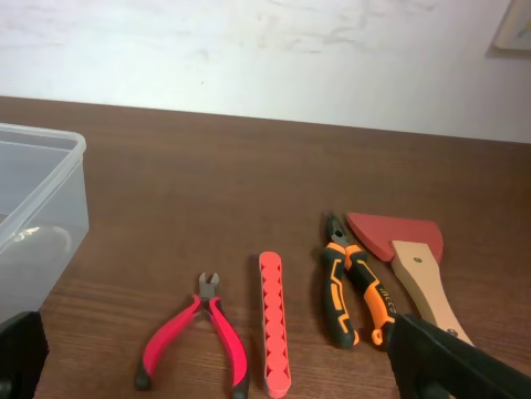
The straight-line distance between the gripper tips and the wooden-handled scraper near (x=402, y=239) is 324 millimeters.
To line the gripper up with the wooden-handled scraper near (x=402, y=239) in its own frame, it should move 187 millimeters to the right and 115 millimeters down.
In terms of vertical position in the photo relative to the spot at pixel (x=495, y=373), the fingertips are further up.
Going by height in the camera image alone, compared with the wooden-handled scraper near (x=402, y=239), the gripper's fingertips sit lower.
